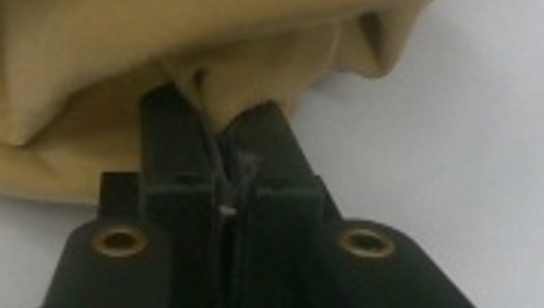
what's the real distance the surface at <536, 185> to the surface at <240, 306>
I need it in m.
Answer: About 0.118 metres
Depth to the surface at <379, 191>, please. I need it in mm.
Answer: About 168 millimetres
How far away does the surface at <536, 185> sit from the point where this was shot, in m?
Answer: About 0.178 metres
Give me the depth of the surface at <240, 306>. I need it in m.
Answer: About 0.082 metres
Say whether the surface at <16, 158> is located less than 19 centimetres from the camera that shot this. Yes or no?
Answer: Yes
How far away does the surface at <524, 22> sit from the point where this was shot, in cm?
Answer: About 20.7 centimetres
